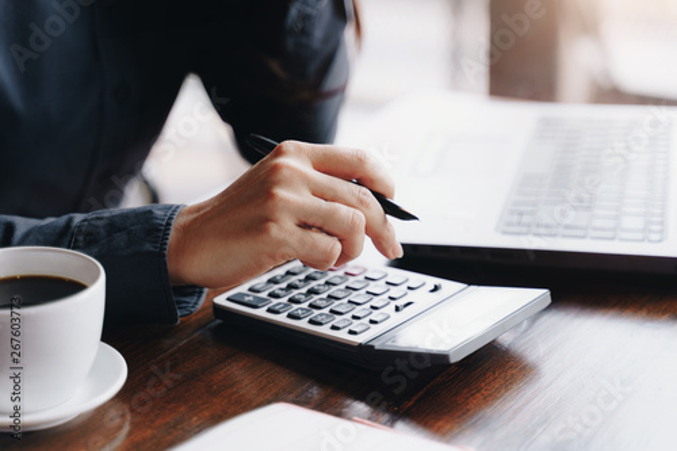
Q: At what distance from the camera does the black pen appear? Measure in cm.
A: 64.4 cm
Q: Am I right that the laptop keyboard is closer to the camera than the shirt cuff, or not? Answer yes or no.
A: no
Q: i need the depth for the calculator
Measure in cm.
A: 60.6 cm
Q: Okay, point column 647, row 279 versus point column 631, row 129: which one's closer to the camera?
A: point column 647, row 279
